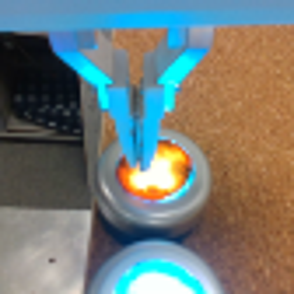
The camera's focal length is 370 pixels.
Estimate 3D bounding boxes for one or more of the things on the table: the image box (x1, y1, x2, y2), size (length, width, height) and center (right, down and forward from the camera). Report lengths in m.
round silver metal container: [98, 130, 210, 238]; [0.066, 0.058, 0.039]; [0.004, 0.029, 0.223] m

